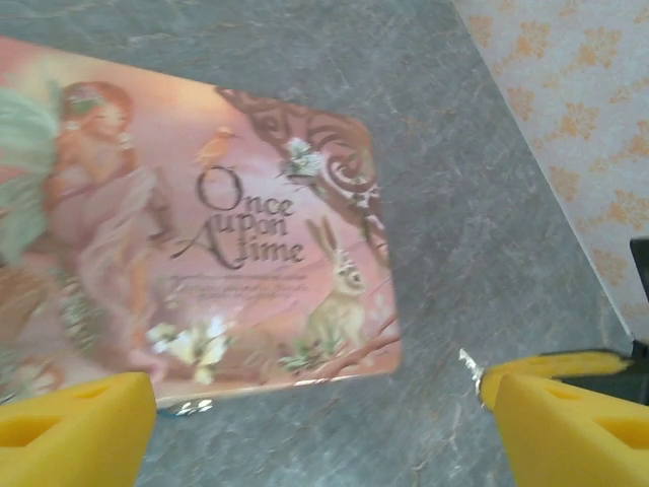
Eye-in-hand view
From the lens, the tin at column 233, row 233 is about 22 cm away.
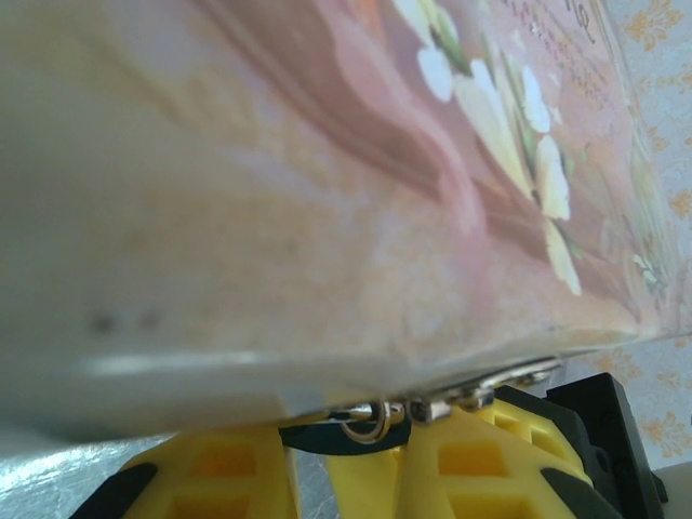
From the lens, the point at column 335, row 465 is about 10 cm away.
